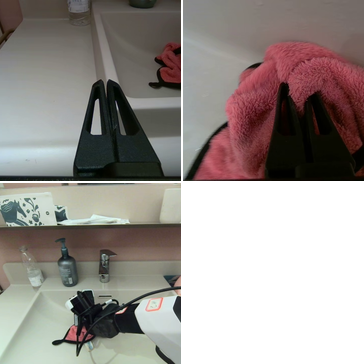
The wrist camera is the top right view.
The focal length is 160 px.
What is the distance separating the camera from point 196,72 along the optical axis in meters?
0.185

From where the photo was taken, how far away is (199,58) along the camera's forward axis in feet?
0.599

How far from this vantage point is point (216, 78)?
0.179 m

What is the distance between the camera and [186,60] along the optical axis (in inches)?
7.36

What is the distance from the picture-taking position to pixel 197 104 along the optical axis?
0.184m

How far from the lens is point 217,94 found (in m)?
0.179

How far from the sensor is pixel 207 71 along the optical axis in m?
0.181
